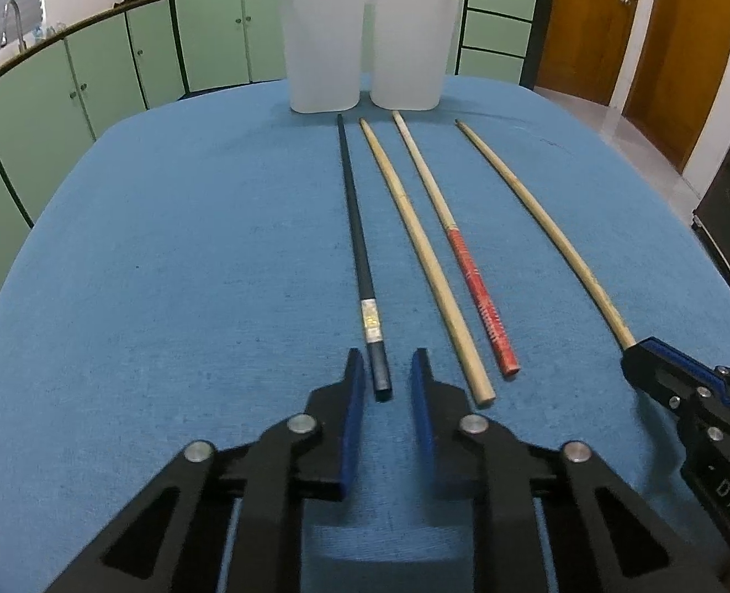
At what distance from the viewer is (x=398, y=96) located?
0.865ft

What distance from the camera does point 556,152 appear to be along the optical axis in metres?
0.239

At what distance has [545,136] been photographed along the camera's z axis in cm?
25.8

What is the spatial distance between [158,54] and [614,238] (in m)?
2.157

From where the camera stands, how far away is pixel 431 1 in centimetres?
18.5

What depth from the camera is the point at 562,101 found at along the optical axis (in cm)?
173.5

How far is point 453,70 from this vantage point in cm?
151.6

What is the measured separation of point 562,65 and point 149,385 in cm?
279.4

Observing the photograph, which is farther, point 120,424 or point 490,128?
point 490,128

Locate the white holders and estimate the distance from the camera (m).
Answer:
(327, 46), 0.216 m

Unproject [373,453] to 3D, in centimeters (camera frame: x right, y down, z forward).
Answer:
(0.2, 5.4, 10.9)

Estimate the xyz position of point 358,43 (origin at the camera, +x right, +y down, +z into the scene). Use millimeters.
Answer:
(-9, -206, 222)

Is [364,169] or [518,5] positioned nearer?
[364,169]

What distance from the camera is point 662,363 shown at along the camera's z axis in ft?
0.326

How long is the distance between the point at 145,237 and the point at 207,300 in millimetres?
79

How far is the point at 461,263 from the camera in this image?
6.19 inches

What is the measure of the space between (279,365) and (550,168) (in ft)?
0.773
